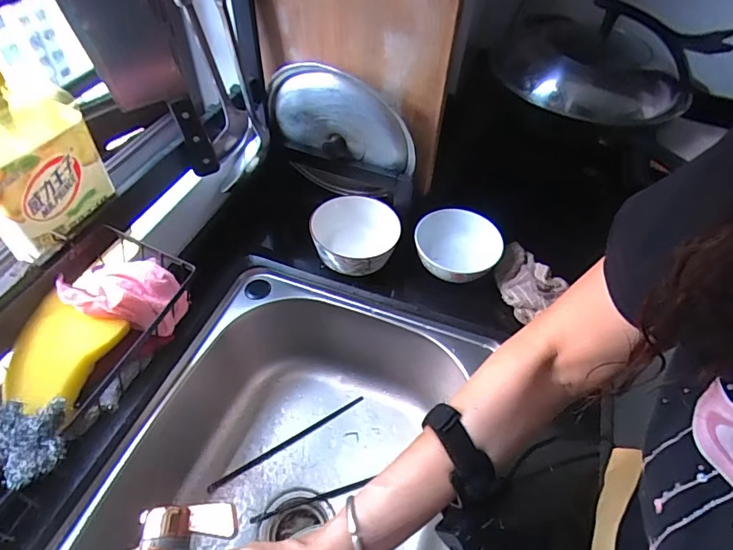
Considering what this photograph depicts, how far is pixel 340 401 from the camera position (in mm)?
775

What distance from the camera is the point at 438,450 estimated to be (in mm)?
344

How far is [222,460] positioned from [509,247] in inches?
21.33

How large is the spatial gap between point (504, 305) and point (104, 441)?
1.735ft

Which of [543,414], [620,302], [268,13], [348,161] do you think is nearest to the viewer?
[620,302]

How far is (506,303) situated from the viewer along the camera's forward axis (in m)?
0.654

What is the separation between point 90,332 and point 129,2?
34.0 cm

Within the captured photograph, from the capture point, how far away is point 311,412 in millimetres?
768

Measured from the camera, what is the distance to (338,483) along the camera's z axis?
0.694 meters

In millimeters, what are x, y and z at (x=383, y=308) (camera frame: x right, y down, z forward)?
(25, 49, 672)

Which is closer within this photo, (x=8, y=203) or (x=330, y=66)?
(x=8, y=203)

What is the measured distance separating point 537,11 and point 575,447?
809 millimetres

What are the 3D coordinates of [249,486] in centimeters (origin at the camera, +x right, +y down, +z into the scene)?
(-17.5, 31.5, 68.2)

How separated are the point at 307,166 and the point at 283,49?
0.530ft

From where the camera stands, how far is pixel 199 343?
0.634 metres

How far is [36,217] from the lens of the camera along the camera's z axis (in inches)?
15.76

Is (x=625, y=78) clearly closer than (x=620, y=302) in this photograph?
No

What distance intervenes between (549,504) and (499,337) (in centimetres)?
21.3

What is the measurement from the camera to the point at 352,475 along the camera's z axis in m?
0.703

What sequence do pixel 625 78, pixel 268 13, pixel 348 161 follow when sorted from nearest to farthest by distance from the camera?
pixel 268 13 < pixel 348 161 < pixel 625 78

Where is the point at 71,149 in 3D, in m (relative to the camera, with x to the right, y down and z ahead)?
(-0.262, -0.111, 0.407)

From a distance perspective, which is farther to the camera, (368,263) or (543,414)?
(368,263)

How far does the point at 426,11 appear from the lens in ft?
1.647
